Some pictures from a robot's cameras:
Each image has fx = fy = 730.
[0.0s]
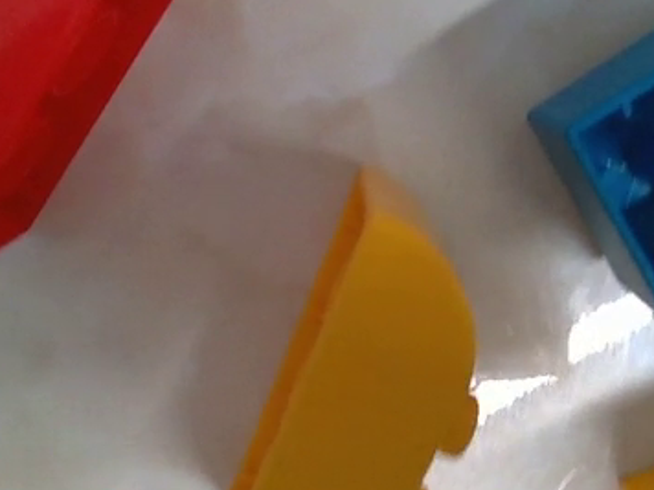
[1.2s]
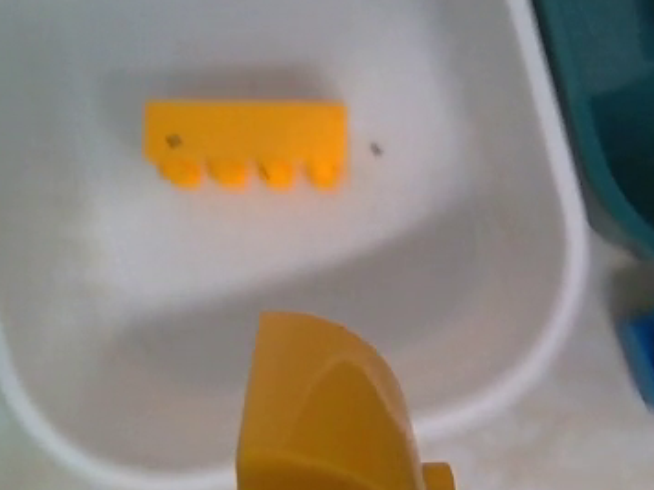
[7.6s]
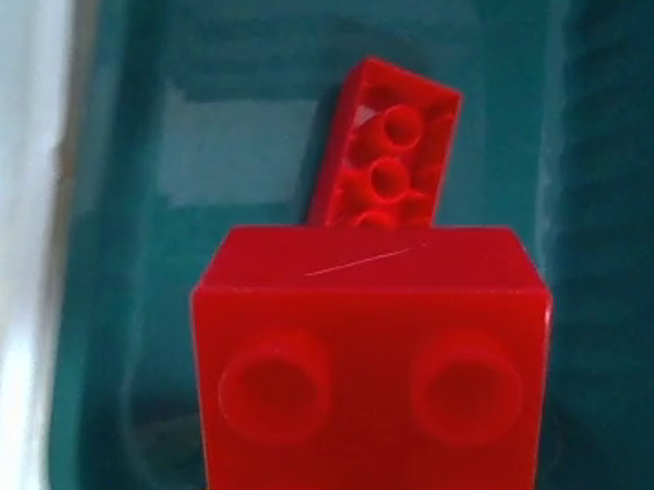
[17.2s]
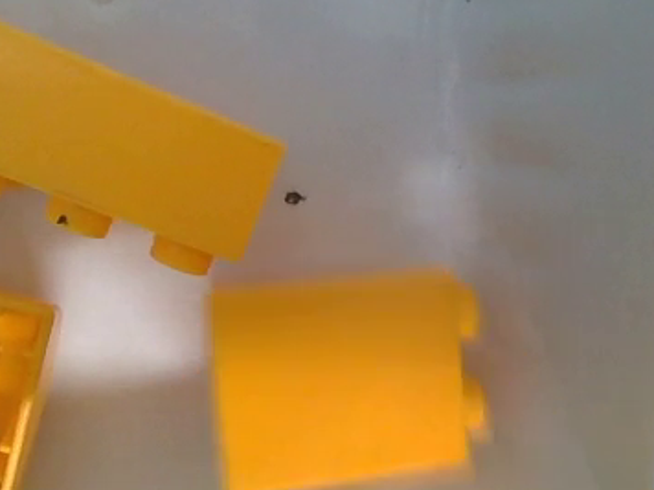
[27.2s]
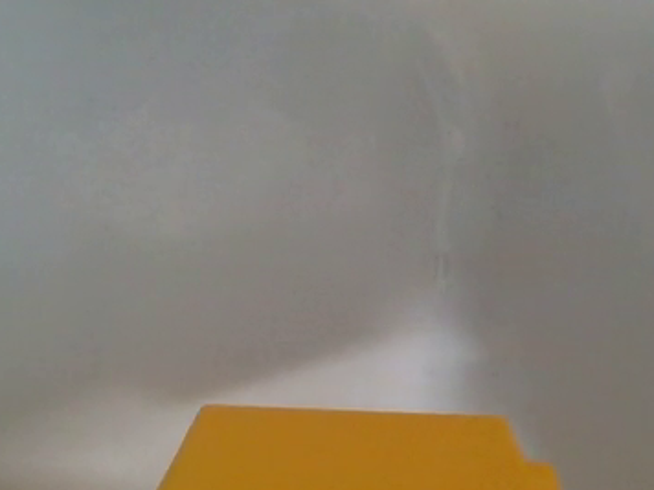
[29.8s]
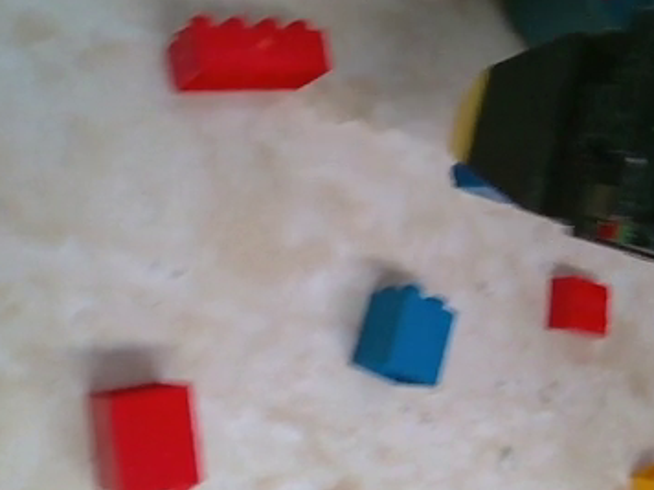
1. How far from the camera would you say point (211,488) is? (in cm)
30.5cm
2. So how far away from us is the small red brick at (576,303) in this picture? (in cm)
41.7cm
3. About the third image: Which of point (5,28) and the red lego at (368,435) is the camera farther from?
point (5,28)
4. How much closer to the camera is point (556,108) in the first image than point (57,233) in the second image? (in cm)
15.0cm
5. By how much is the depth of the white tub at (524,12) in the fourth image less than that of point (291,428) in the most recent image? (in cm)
20.2cm
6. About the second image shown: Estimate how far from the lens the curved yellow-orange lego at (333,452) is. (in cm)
6.3cm
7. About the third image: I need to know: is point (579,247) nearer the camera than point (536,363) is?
no
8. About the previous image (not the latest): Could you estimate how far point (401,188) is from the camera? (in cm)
13.6cm
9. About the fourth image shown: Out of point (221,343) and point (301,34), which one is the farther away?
point (301,34)
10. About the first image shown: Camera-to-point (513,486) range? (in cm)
12.4cm
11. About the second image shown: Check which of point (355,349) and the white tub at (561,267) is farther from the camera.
the white tub at (561,267)
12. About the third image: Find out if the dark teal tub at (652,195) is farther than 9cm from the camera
yes
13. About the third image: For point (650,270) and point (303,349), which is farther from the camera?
point (650,270)
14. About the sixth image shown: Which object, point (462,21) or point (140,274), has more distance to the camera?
point (462,21)
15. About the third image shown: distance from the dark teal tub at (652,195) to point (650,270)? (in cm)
2.3cm
